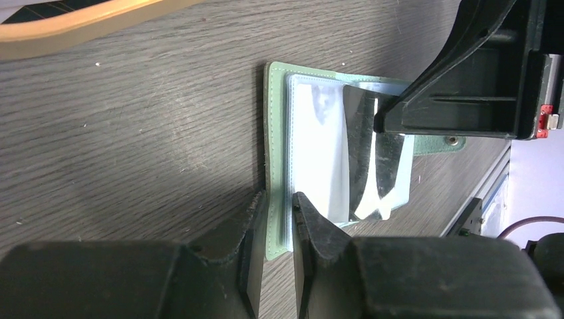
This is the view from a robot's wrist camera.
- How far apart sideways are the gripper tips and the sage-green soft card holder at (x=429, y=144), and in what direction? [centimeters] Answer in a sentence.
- Seen from the wrist camera, the sage-green soft card holder is offset from the fingertips by 13.4 cm right.
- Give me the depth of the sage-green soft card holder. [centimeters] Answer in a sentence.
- Measured from the camera, the sage-green soft card holder is 25.3 cm away.
